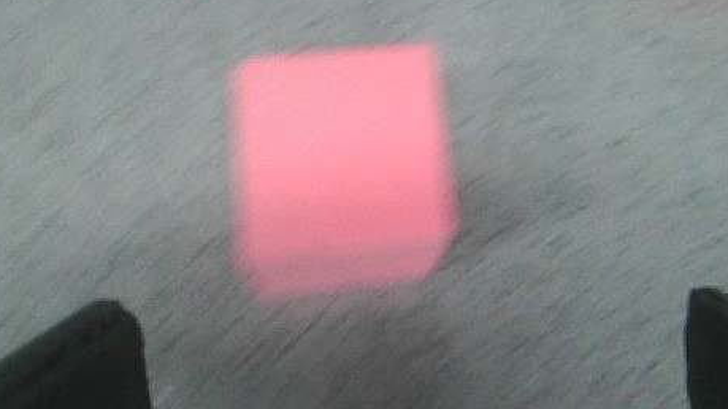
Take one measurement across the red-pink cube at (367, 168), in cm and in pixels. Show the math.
Physical size: about 6.3 cm
Opposite edges: (235, 180), (450, 161)
Size in the image = sqrt((450 - 235)^2 + (180 - 161)^2) = 216 px
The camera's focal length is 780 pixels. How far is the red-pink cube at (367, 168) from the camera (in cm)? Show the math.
Distance from the camera = focal length * physical size / size in the image = 780 * 6.3 / 216 = 22.8 cm
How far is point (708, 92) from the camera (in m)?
0.315
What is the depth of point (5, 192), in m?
0.279
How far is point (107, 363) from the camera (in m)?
0.091
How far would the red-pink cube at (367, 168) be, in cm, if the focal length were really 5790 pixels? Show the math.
Distance from the camera = focal length * physical size / size in the image = 5790 * 6.3 / 216 = 168.9 cm
